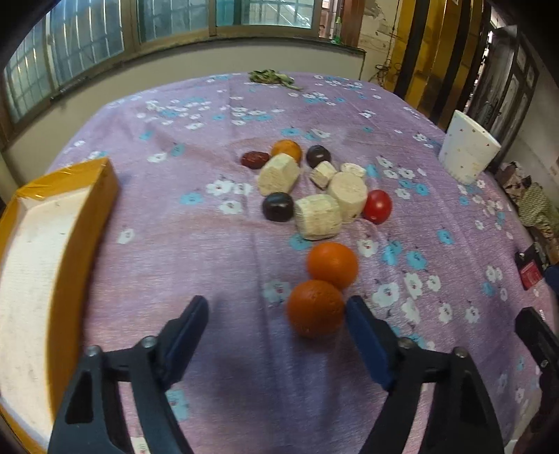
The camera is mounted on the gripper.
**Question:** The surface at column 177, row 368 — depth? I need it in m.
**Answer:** 0.065 metres

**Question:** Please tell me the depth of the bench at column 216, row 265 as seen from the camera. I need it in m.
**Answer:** 0.151 metres

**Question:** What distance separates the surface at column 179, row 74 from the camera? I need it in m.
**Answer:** 0.808 metres

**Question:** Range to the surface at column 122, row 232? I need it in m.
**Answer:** 0.162 metres

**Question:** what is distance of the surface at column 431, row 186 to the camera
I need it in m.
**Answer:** 0.227 metres

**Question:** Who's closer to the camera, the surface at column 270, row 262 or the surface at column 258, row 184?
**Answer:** the surface at column 270, row 262

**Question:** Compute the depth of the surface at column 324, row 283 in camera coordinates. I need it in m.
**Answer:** 0.117 metres

